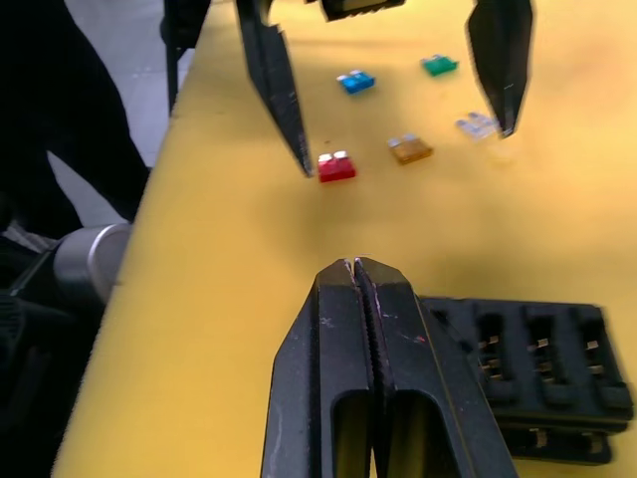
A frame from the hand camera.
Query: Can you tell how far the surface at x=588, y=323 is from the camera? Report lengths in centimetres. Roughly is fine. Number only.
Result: 11
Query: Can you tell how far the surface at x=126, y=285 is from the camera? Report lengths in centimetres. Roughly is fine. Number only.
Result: 17
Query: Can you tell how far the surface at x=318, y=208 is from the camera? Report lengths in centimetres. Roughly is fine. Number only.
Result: 18
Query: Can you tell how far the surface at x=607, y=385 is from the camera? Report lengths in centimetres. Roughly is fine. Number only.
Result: 10
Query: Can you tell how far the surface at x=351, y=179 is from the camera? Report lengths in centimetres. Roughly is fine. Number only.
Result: 19
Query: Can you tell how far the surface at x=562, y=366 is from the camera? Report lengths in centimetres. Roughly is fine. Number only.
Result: 11
